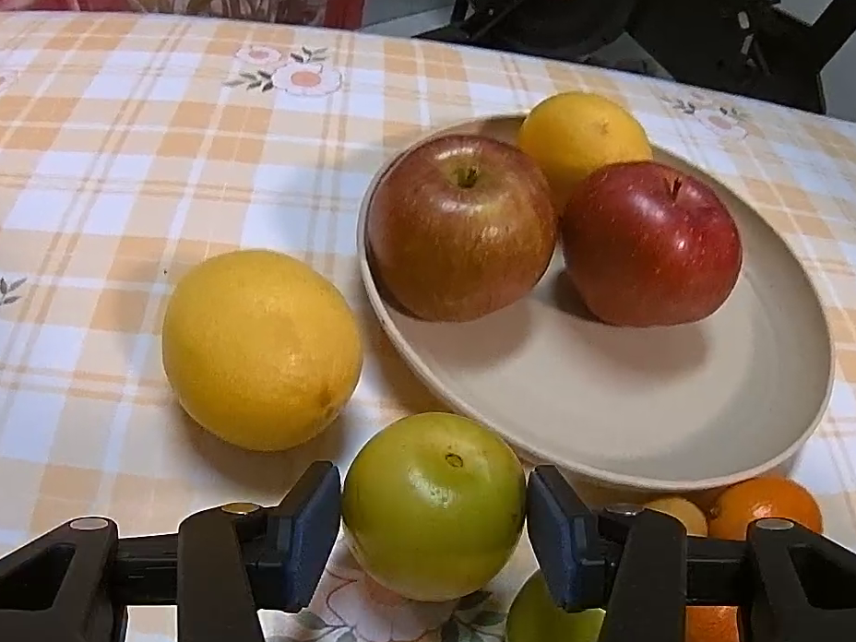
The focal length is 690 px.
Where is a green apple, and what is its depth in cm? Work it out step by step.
Location: (435, 488)
Edges: (386, 587), (479, 425)
Size in pixels = √((479 - 386)² + (587 - 425)²) = 187 px
True size ≈ 4.2 cm
Distance = focal length · true size / size in pixels = 690 · 4.2 / 187 = 15.5 cm
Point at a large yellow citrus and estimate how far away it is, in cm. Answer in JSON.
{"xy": [261, 342], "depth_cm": 17.7}
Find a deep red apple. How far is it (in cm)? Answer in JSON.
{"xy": [651, 243], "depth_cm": 22.5}
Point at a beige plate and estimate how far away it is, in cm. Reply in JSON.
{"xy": [702, 405], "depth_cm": 24.7}
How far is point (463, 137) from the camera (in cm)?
23.4
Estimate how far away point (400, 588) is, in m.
0.147
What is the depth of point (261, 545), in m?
0.103
